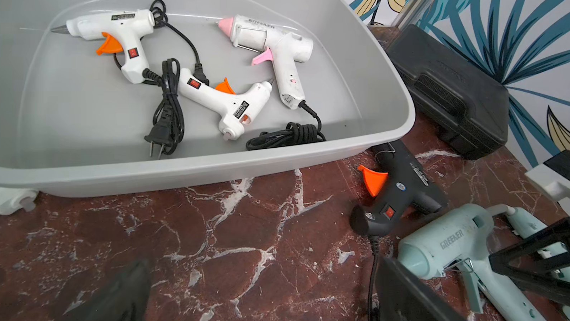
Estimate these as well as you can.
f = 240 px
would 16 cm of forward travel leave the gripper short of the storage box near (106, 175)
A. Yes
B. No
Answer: B
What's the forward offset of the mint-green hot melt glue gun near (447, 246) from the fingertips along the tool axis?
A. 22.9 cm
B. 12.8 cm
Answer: B
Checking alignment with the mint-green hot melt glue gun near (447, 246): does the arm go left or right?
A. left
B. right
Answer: B
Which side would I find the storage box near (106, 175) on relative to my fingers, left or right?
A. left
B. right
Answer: A
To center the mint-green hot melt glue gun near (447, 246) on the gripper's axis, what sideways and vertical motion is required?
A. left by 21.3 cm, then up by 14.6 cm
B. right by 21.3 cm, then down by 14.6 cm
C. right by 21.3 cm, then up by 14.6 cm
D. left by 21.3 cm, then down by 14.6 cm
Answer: B
